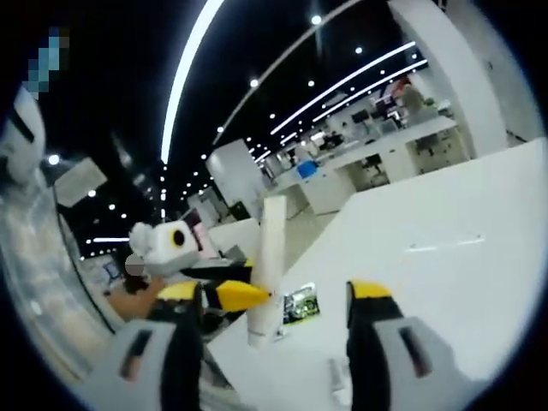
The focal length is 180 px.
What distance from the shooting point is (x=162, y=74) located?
4.897 feet

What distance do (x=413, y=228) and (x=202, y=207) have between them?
5.521 m

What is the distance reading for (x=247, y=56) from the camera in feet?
6.603

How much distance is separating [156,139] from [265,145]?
3.082 meters

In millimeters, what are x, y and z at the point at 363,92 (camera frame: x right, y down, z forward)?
(2619, -3262, 4032)

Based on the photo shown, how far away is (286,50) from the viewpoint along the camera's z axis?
1946 mm

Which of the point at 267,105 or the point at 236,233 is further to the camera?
the point at 267,105

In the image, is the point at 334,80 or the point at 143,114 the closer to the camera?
the point at 143,114

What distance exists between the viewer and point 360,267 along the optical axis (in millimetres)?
489

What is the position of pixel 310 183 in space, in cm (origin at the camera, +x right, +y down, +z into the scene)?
(61.2, -34.5, 297.6)

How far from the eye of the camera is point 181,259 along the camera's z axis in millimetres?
206

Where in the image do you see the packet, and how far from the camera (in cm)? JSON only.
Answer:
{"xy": [300, 304], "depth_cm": 48.1}

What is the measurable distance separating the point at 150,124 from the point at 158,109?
36.4 cm

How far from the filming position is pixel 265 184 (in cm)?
415.5

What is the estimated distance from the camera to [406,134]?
6.281 ft

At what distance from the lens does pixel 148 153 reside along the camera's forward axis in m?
2.909

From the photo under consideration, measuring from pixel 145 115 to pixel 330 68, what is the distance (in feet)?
12.730

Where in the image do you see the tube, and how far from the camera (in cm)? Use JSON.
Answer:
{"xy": [270, 248], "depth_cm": 15.6}

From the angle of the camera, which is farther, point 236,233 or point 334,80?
point 334,80
